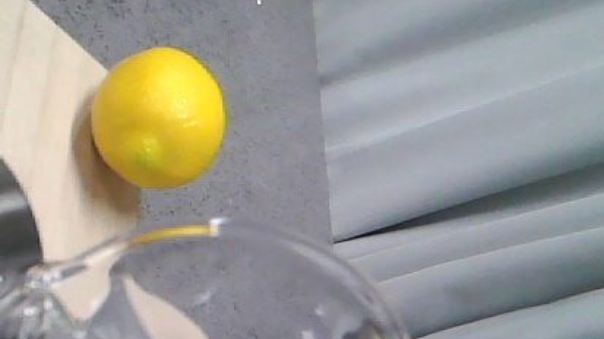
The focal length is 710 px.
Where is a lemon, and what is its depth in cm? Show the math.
Location: (157, 113)
Edges: (157, 48), (157, 187)
Apparent size = 187 − 48 = 139 px
True size ≈ 6.8 cm
Depth = focal length × true size / apparent size = 710 × 6.8 / 139 = 34.7 cm
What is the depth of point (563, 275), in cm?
56.0
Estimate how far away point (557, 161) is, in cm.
61.3
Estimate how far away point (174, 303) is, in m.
0.12
